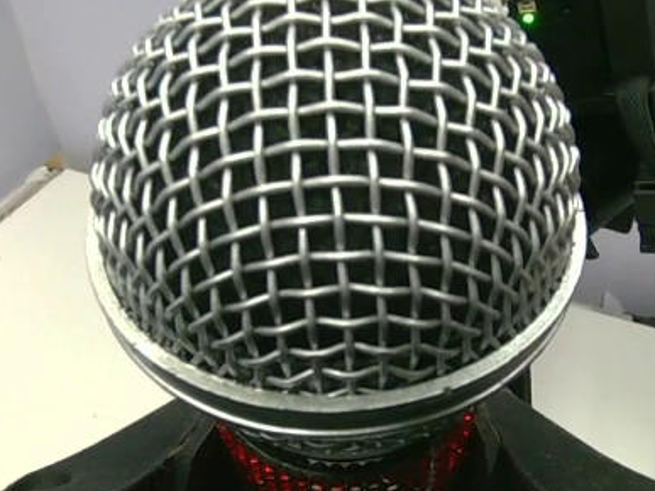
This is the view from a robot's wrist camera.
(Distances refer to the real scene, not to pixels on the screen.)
the point at (302, 12) ↔ the point at (180, 461) distance ... 0.057 metres
the point at (342, 264) ↔ the point at (205, 408) distance ... 0.023 metres
the point at (26, 136) ↔ the point at (170, 471) distance ... 0.791 metres
camera depth of the point at (342, 264) ... 0.062 metres
the point at (170, 471) depth ... 0.082 metres
